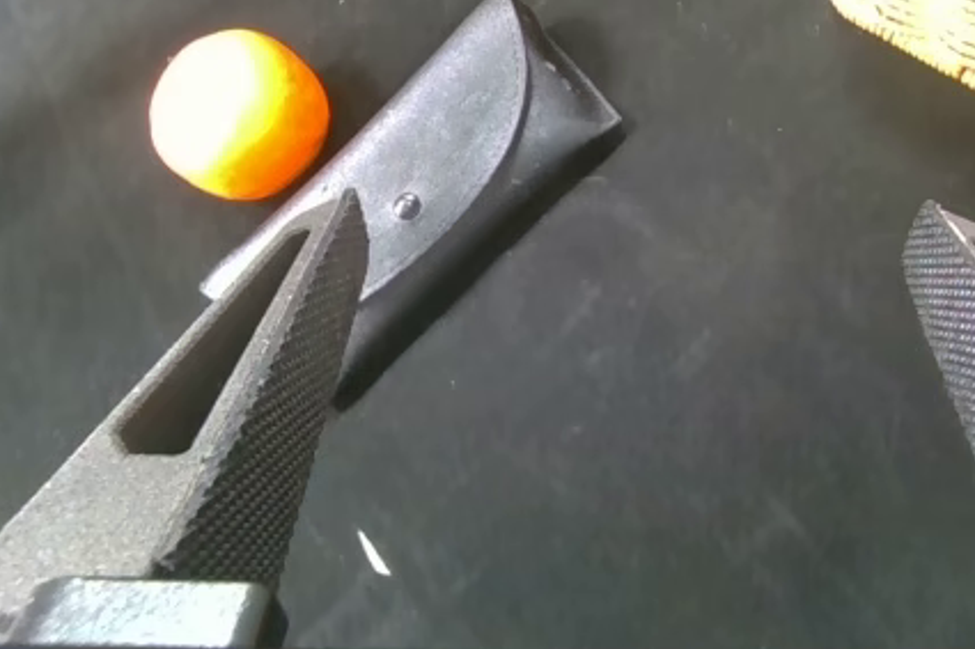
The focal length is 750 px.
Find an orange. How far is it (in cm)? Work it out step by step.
Pixel: (242, 106)
Opposite edges: (176, 55), (296, 175)
Span in the image = √((296 − 176)² + (175 − 55)²) = 170 px
Physical span ≈ 7.5 cm
Depth = focal length × physical span / span in the image = 750 × 7.5 / 170 = 33.1 cm
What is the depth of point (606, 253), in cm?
27.1
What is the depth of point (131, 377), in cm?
34.4
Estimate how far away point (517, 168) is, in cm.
27.6
